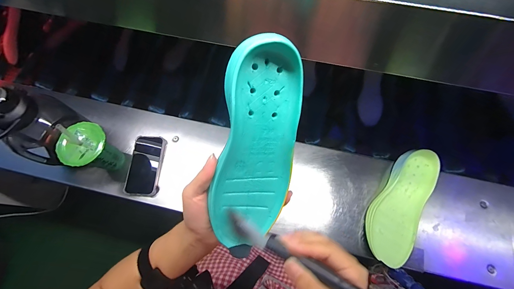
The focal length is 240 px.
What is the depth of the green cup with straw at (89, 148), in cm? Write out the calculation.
Endpoints: (54, 149), (125, 156)
Physical span: about 16.2 cm
Span in pixels = sqrt((125 - 54)^2 + (156 - 149)^2) = 71 px
Distance = focal length * physical span / span in pixels = 240 * 16.2 / 71 = 54.8 cm
